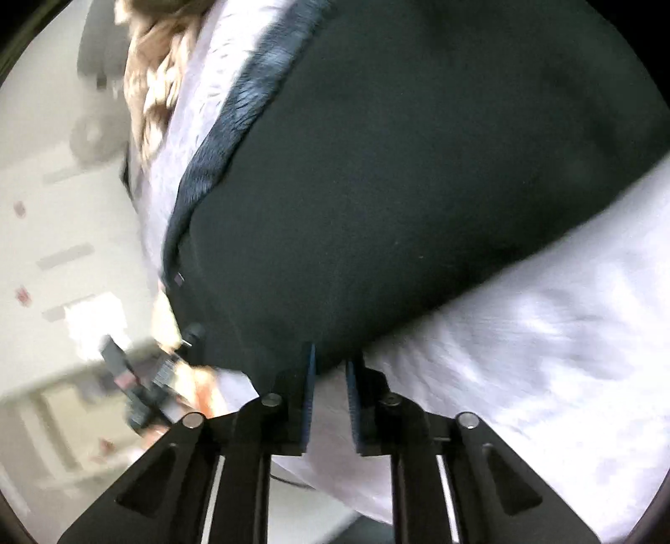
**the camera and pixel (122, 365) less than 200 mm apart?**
No.

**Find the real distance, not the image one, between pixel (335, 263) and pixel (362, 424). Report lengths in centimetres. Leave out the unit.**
7.7

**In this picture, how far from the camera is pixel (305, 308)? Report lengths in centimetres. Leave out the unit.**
14.2

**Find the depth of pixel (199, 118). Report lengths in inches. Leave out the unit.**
9.5

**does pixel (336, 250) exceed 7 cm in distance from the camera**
Yes.

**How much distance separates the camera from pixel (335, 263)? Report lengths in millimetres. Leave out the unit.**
125

